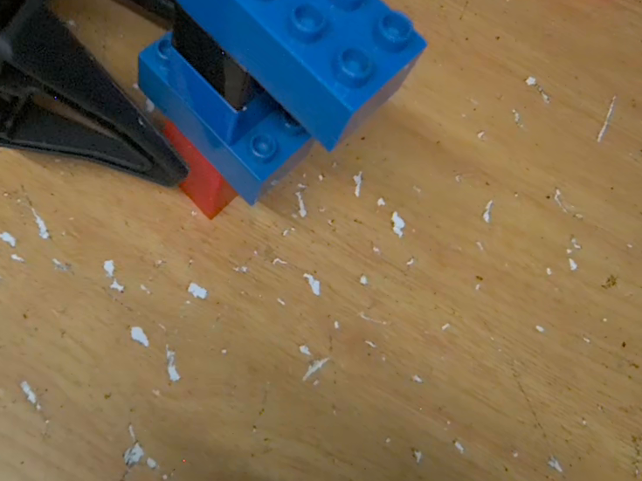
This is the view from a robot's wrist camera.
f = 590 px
Input: Less than 40 centimeters between the lens and the black brick at pixel (x=208, y=64)?
(A) No (B) Yes
Output: B
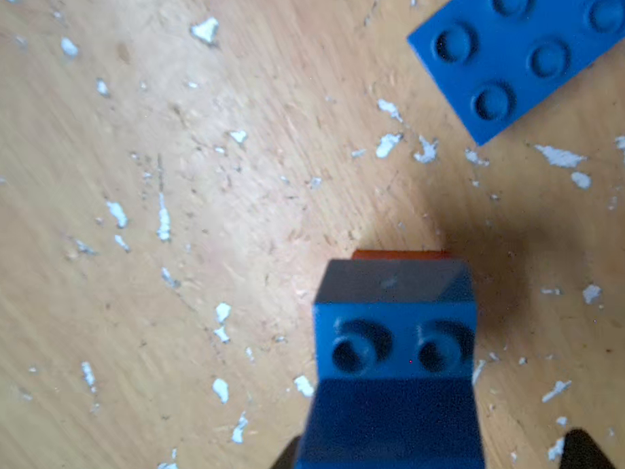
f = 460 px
Input: Less than 20 centimeters between the lens and the spot at pixel (x=443, y=429)?
(A) Yes (B) No
Output: A
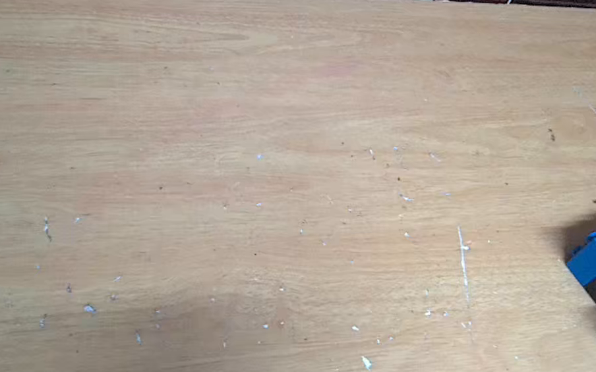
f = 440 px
Input: Less than 58 centimeters between the lens and the spot at pixel (x=433, y=326)?
(A) Yes (B) No
Output: A
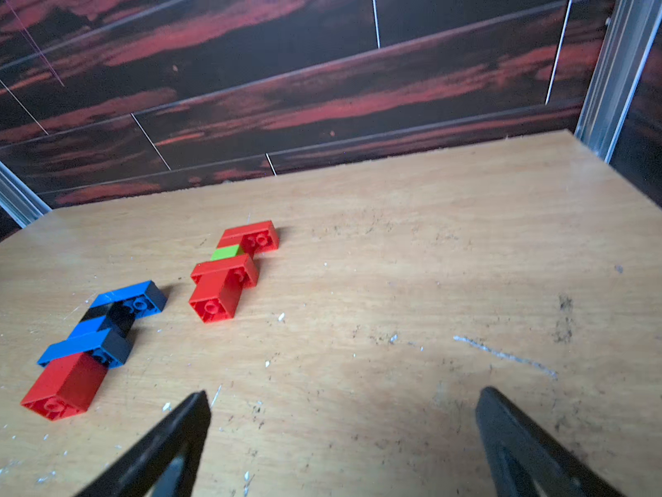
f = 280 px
Input: Less than 70 centimeters between the lens and the red group at pixel (x=231, y=271)?
(A) No (B) Yes
Output: B
